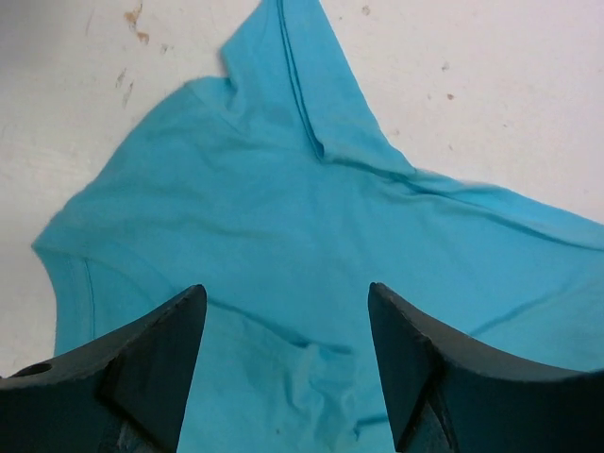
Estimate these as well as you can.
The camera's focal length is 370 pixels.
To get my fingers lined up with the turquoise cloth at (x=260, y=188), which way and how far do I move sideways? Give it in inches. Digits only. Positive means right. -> -1.0
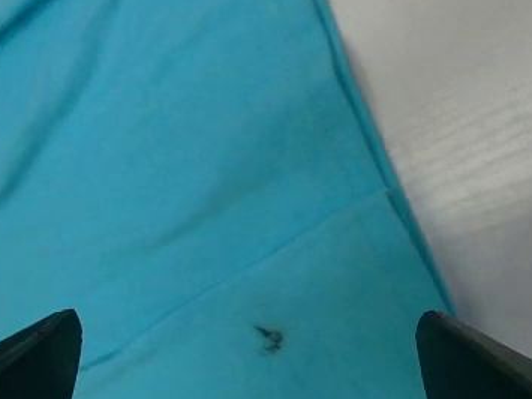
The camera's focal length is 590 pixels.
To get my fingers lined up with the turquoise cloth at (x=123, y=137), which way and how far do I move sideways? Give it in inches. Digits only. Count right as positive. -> -2.1
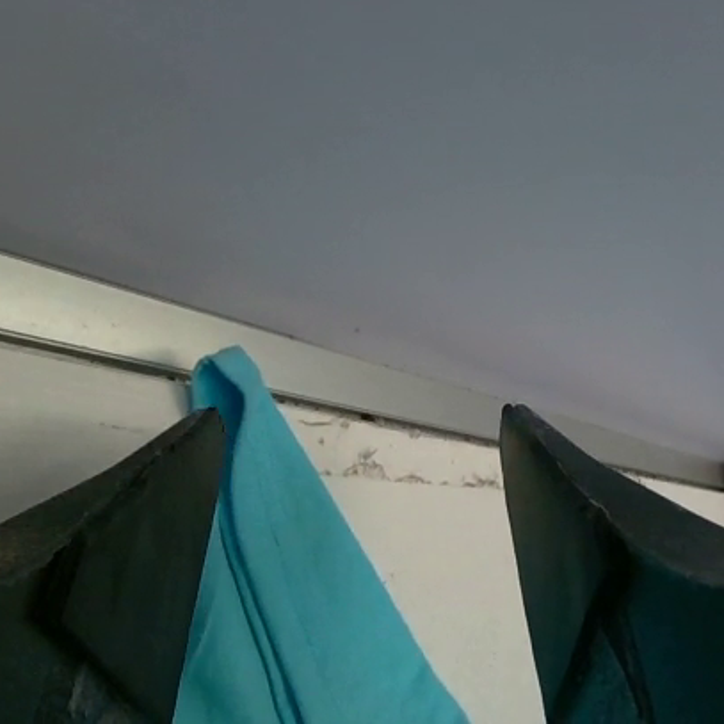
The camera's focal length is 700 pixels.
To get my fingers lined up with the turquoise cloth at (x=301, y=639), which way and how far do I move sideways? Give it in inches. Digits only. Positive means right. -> -0.8
